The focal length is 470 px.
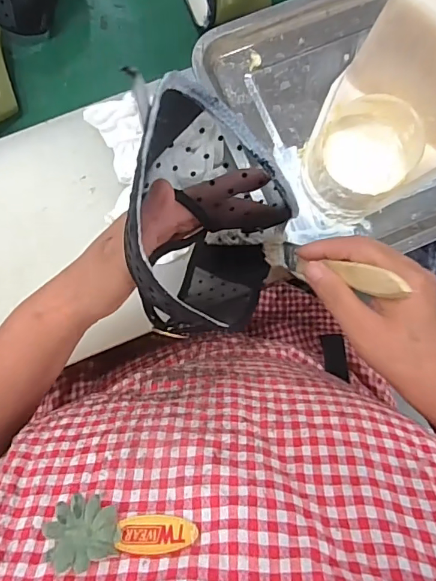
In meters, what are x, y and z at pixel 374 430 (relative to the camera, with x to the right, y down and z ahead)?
(0.094, 0.084, 0.296)

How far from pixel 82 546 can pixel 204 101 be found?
9.00 inches

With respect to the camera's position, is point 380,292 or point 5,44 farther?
point 5,44

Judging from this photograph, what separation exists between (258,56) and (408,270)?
311 millimetres

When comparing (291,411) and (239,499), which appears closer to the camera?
(239,499)

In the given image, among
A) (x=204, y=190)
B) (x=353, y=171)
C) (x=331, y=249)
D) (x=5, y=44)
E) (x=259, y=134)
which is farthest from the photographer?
(x=5, y=44)

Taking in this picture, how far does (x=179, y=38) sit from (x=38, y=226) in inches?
11.38

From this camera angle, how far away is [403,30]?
351mm

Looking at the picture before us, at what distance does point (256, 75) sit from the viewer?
1.610ft

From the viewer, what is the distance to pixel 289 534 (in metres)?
0.237

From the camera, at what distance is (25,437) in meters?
0.298

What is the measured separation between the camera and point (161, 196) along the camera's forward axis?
0.246m

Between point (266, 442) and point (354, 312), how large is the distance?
0.103 metres

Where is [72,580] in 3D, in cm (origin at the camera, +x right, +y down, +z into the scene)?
(-6.8, 13.3, 22.3)

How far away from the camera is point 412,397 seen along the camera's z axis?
1.049 feet

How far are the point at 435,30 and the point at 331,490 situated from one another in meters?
0.321

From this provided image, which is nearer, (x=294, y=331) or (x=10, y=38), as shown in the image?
(x=10, y=38)

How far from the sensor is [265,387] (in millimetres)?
336

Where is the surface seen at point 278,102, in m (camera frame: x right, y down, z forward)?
(0.064, -0.202, 0.490)

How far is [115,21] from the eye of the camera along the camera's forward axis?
55.1cm

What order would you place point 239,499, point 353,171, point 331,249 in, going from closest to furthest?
point 239,499, point 331,249, point 353,171

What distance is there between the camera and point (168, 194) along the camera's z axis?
0.812 ft

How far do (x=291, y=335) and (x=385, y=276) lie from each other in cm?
36.6
